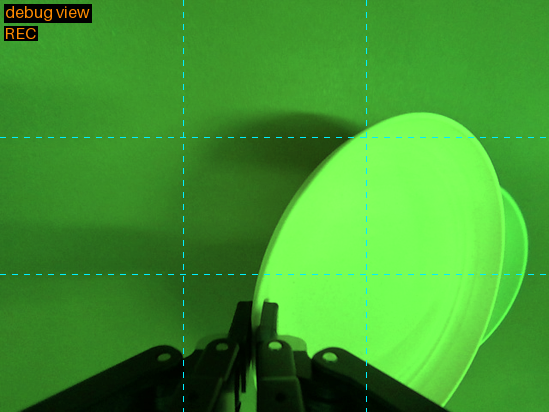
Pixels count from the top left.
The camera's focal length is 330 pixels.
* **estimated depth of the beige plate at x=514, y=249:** 279mm
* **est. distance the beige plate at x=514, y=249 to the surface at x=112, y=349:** 332mm
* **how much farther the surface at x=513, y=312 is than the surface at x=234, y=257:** 80mm
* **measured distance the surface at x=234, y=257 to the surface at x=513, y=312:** 283mm
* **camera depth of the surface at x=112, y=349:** 246mm
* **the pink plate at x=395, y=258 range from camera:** 198mm
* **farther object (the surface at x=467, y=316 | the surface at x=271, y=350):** the surface at x=467, y=316
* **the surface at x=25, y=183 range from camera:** 199mm
